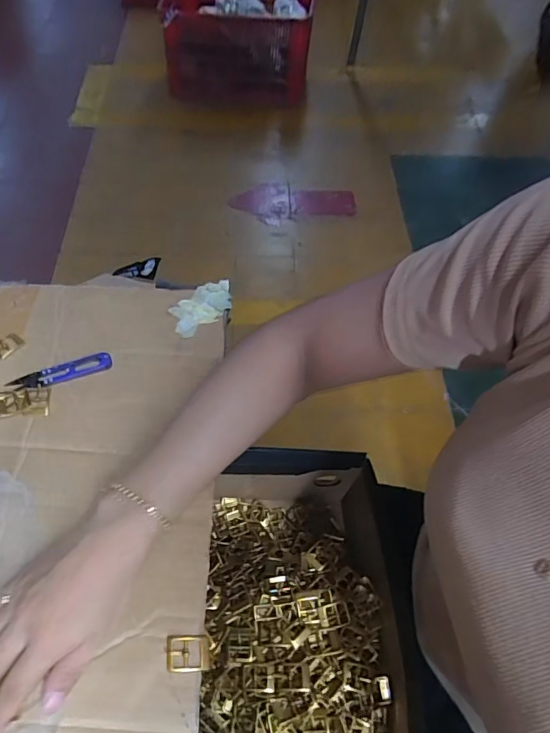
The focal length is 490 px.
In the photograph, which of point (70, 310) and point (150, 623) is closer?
point (150, 623)

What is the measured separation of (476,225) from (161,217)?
5.219ft

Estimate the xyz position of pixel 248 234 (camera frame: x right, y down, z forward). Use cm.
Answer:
(-10.4, -42.8, 172.0)

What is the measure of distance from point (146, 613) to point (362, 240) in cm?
159.1

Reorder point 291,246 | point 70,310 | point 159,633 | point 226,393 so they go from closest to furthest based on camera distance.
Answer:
point 159,633 < point 226,393 < point 70,310 < point 291,246

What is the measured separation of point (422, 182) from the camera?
1967 millimetres

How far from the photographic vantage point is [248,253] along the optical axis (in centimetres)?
166.6

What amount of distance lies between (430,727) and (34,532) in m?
0.39

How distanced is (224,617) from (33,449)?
245 mm

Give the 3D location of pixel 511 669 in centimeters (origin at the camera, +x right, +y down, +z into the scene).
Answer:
(12.0, 15.6, 24.4)

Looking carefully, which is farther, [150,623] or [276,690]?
[276,690]

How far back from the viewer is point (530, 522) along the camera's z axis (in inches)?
10.43

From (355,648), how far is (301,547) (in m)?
0.12

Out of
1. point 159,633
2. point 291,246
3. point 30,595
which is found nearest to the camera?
point 30,595

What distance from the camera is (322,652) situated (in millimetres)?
421

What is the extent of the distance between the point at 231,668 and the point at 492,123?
243.8 centimetres

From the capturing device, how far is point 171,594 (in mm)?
345

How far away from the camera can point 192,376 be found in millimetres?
471

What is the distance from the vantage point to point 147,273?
4.366 feet

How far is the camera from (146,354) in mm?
486

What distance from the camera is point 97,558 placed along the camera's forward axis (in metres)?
0.30

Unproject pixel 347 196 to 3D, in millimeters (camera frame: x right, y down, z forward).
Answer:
(239, -586, 1903)

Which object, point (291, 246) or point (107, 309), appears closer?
point (107, 309)
